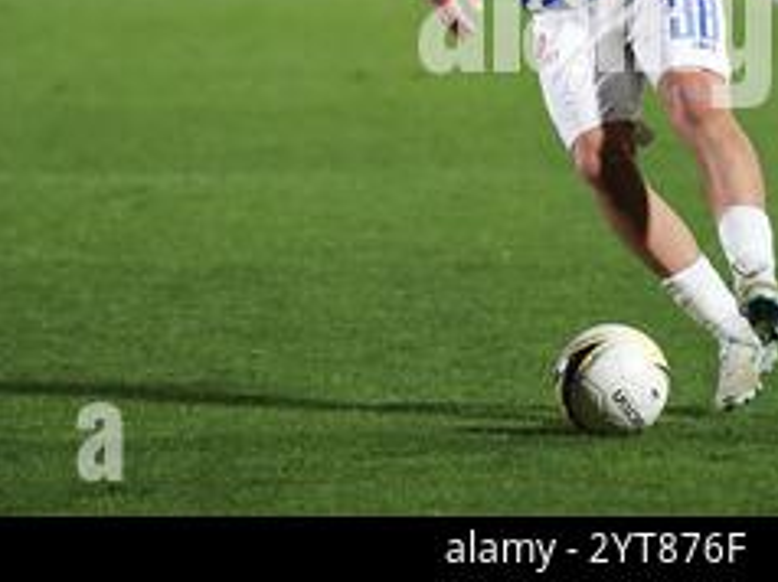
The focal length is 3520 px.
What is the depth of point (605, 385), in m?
8.422
